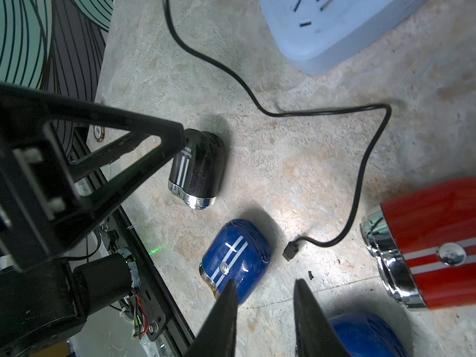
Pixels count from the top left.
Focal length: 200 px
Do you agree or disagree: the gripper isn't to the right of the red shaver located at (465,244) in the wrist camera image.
agree

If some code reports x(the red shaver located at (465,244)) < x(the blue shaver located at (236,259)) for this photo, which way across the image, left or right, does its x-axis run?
left

